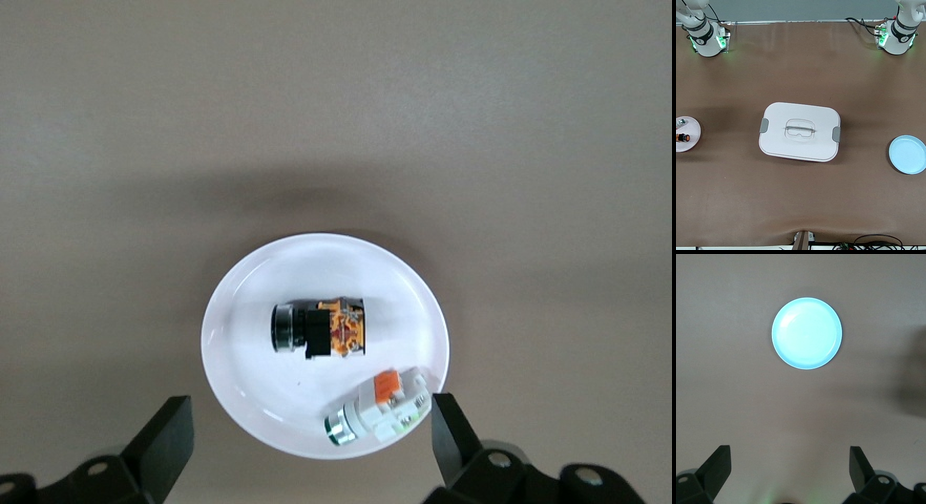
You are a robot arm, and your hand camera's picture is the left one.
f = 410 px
end effector approach offset of the switch at column 320, row 328	4.7 inches.
